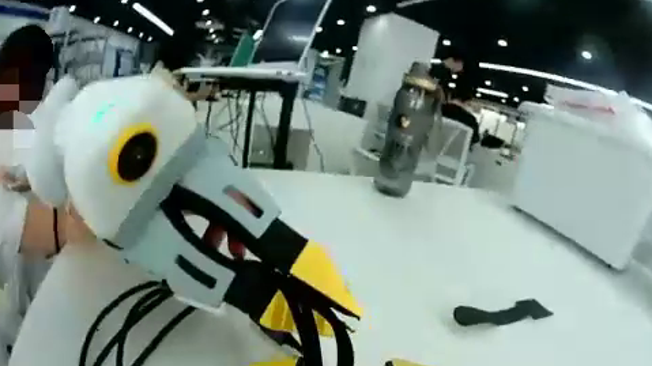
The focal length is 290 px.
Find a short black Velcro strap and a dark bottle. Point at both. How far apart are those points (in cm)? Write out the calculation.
Short black Velcro strap: at (498, 317), depth ≈ 23.7 cm
Dark bottle: at (396, 153), depth ≈ 48.7 cm
Gap across the image ≈ 21.9 cm
Depth gap = 48.7 - 23.7 = 25.0 cm
Distance = sqrt(gap across the image^2 + depth gap^2) = sqrt(21.9^2 + 25.0^2) = 33.2 cm
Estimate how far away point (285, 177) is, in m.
0.493
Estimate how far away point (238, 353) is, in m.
0.160
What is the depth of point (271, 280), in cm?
13.7
